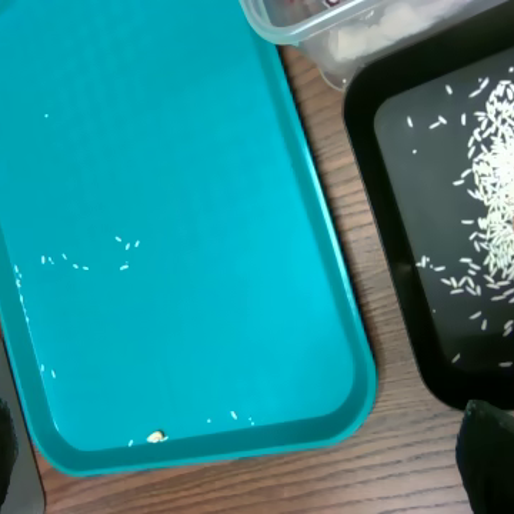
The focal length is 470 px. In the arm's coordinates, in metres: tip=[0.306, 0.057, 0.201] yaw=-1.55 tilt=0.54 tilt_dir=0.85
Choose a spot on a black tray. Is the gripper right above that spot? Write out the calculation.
Black tray: pixel (413, 326)
Going straight down, the gripper lands at: (372, 289)
Error right in the picture ≈ 0.026 m
Error up in the picture ≈ -0.019 m
Picture right, in the arm's axes = (cos(yaw), sin(yaw)) = (cos(-1.55), sin(-1.55)) = (0.021, -1.000)
Picture up, in the arm's axes = (-sin(yaw), cos(yaw)) = (1.000, 0.021)
Move = error right × picture right + error up × picture up = 0.026 × (0.021, -1.000) + (-0.019) × (1.000, 0.021) = (-0.018, -0.026) m
New position = tip + move = (0.306, 0.057) + (-0.018, -0.026) = (0.288, 0.031) m
Distance to move = √((-0.018)² + (-0.026)²) = 0.032 m
Lined up (within 0.02 m)? 0.032 ≥ 0.02, so no
